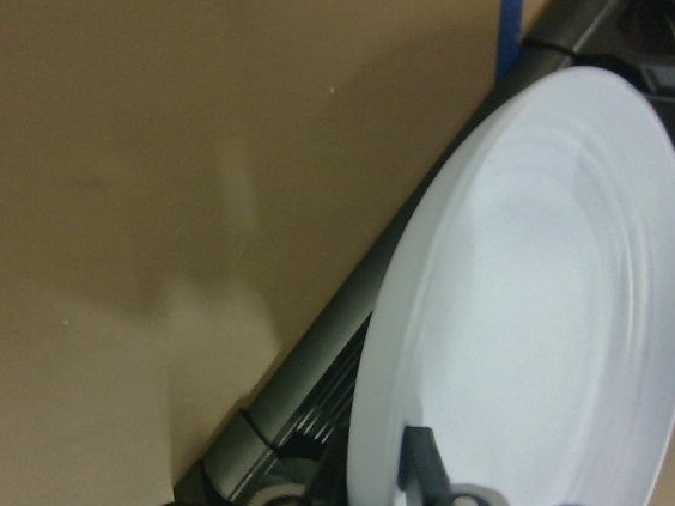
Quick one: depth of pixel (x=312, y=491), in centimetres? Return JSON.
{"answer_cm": 12.2}
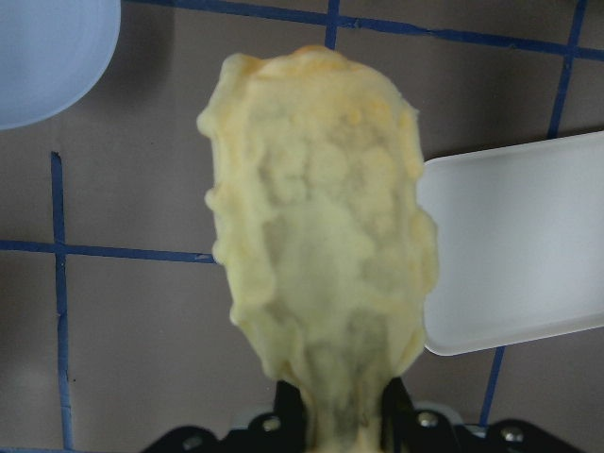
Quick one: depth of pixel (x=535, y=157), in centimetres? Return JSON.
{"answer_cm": 44.6}
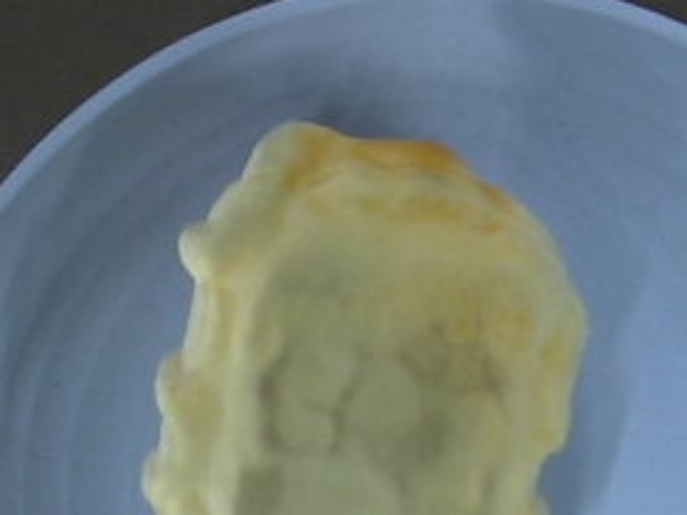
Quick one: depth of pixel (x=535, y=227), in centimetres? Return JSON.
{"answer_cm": 18.0}
